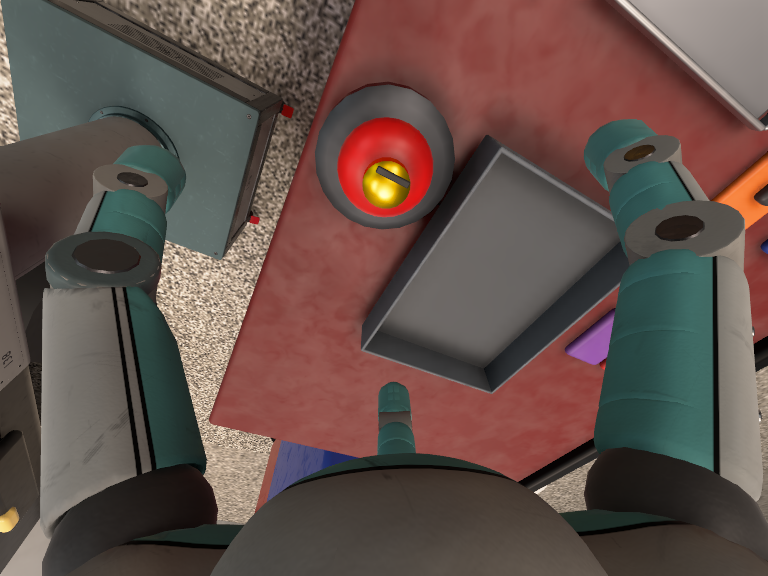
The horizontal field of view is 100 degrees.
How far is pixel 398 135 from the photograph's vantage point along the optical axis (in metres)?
0.239

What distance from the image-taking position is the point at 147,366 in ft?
0.216

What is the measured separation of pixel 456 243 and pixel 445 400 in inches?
11.58

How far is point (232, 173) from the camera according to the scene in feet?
2.770

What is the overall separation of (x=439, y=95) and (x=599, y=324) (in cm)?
34.5

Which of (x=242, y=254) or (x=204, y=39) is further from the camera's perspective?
(x=242, y=254)

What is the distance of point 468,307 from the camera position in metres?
0.404

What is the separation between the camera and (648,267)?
0.246ft

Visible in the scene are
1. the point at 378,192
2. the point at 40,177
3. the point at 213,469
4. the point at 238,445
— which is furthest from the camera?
the point at 213,469

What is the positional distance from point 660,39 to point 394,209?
0.737 feet

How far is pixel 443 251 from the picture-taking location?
355 millimetres

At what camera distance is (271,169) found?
113.3 cm

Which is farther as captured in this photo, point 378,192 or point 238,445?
point 238,445

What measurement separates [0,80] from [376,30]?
1408mm

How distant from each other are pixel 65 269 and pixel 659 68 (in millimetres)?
388

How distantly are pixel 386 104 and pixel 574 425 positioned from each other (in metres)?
0.615

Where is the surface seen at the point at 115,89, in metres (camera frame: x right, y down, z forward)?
(-0.603, -0.446, 0.728)

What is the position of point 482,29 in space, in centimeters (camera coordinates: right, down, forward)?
(7.4, -19.4, 24.4)

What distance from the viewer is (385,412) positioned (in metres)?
0.204

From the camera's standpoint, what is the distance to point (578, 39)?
0.814 feet

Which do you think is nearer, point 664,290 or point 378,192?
point 664,290

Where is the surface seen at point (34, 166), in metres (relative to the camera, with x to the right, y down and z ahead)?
(-0.556, -0.193, 0.516)

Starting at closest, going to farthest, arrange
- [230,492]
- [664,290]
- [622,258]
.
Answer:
[664,290], [622,258], [230,492]
